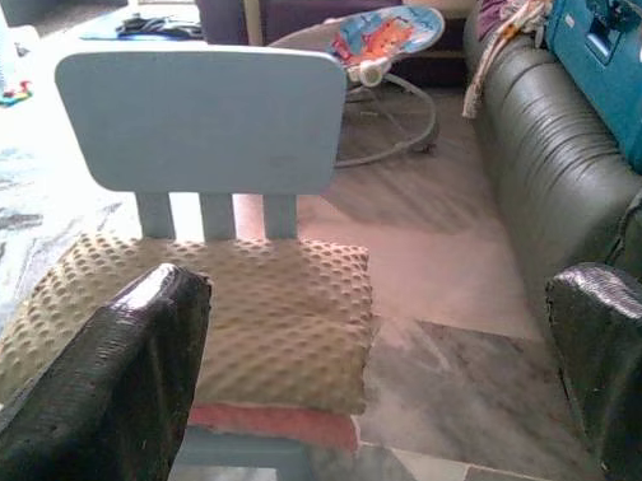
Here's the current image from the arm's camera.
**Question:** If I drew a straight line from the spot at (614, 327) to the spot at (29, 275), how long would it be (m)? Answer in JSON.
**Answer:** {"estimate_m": 1.434}

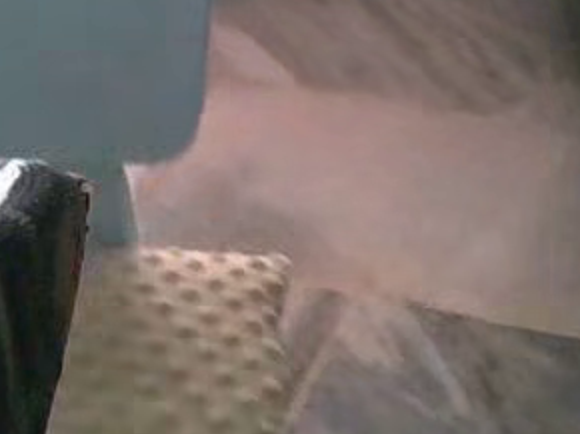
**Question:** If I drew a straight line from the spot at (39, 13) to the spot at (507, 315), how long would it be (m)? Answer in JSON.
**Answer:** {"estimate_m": 0.687}

